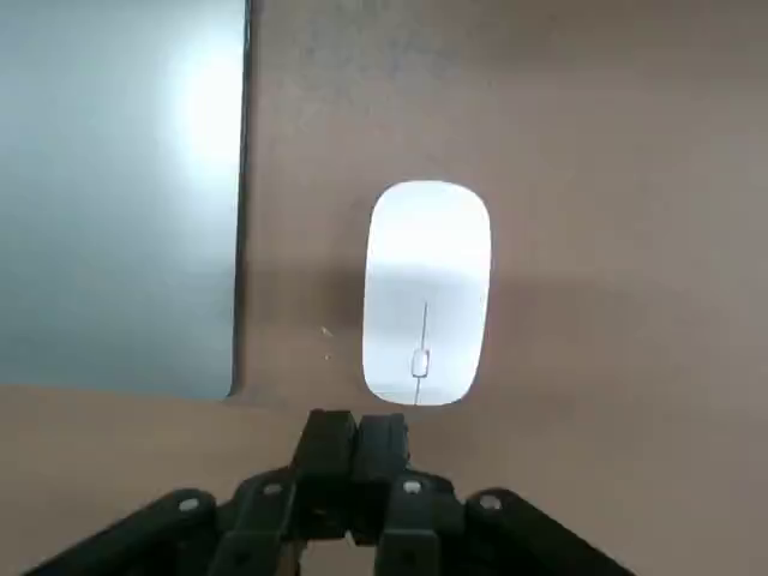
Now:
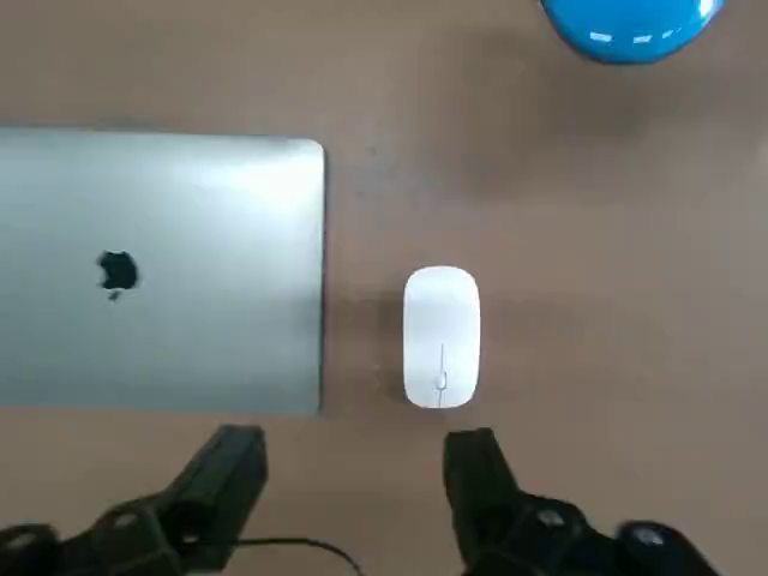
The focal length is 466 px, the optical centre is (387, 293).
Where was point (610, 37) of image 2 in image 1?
out of view
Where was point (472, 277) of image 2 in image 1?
[482, 202]
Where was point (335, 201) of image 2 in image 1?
[269, 65]
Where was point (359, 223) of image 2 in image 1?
[306, 105]
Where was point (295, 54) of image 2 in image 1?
out of view
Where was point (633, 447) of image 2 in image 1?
[705, 481]
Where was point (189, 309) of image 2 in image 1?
[30, 226]
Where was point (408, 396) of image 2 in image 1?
[368, 385]
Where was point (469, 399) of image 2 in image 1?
[463, 395]
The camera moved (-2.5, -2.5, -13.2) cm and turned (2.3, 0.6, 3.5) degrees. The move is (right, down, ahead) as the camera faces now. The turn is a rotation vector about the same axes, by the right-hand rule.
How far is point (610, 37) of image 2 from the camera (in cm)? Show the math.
Match in image 1: out of view, so can't triangulate
Depth: about 33.2 cm
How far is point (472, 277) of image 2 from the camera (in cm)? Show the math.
Match in image 1: (482, 202)
Lens distortion: small
With the camera's turn undone = (482, 202) rotated by (-2.3, -0.6, -3.5) degrees = (471, 216)
Parallax in y = 216 - 277 = -61 px
Pixels from centre = 216 - 293 = -77 px
Depth = (focal length * move down - pixels from centre * move ahead) / parallax = (466 * (-2.5) - (-77) * (-13.2)) / (-61) = (-1165 - 1016.4) / (-61) = -2181.4 / (-61) = 35.8 cm
